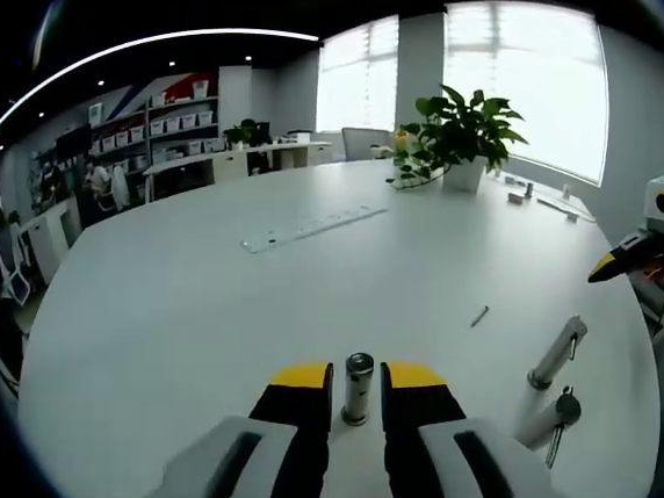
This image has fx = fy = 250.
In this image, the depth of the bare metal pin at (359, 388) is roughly 4 inches.
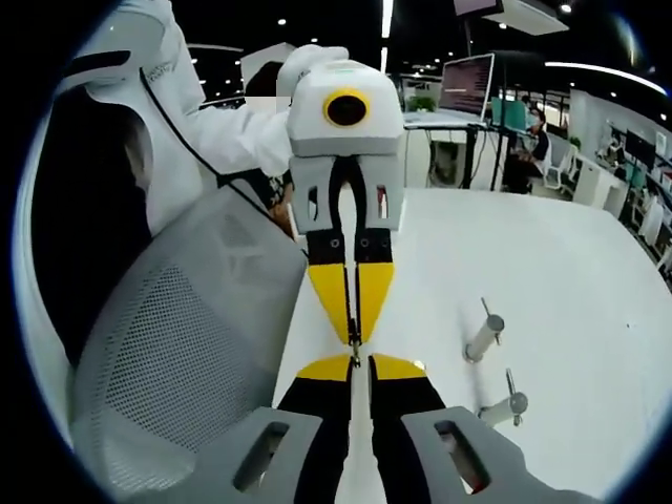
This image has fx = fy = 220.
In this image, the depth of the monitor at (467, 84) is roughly 19 inches.
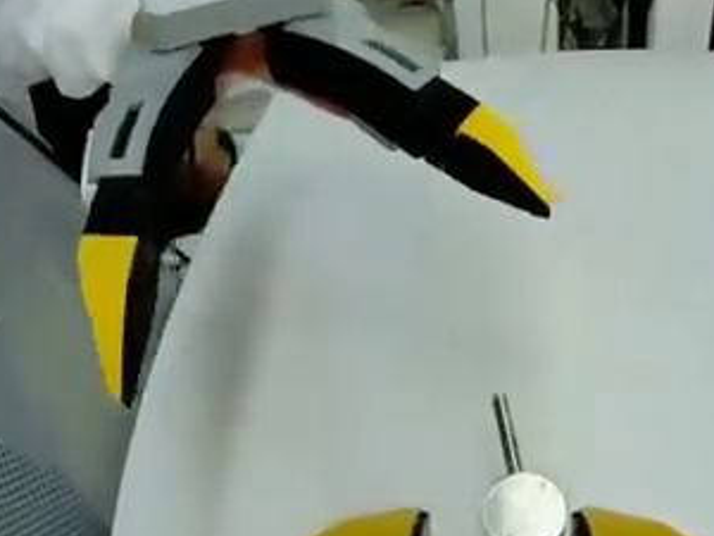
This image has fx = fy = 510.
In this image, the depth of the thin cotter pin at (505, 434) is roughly 7 inches.
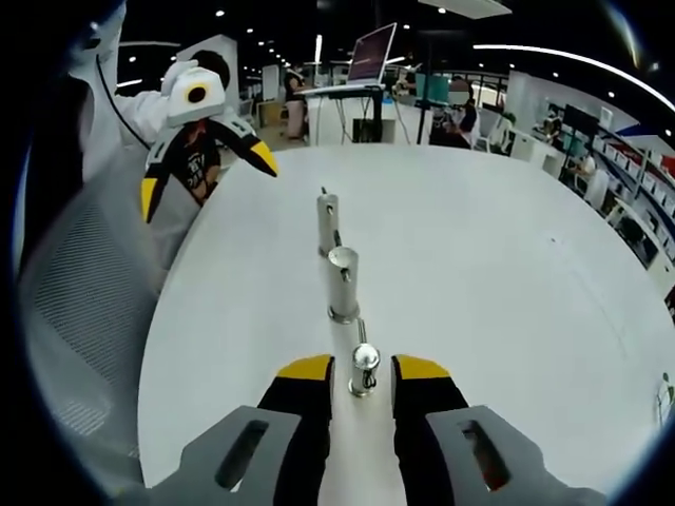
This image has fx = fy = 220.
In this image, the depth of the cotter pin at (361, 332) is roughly 7 inches.
